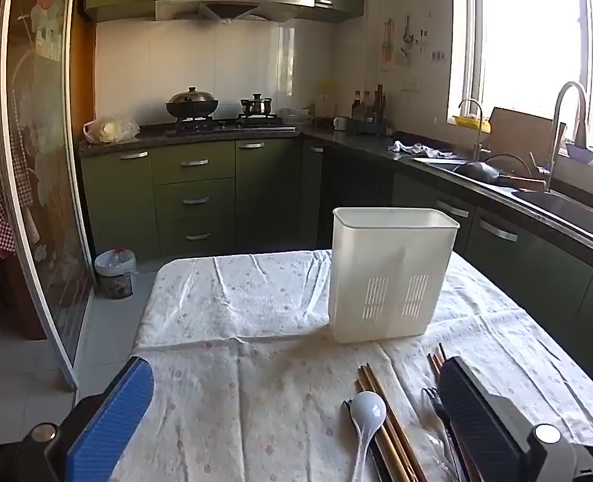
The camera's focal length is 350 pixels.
Q1. Could you estimate how far point (113,304) is from the camera?
A1. 1.64 metres.

Q2. What's the camera's distance to point (298,17)?
A2. Roughly 2.11 metres from the viewpoint.

Q3. Work out whether point (268,118) or point (328,367) is the more distant one.
A3. That's point (268,118).

Q4. Is point (121,104) further back in the scene than point (291,110)?
A4. no

Q5. Need depth of point (102,105) from the camera.
A5. 1.92 metres, roughly.

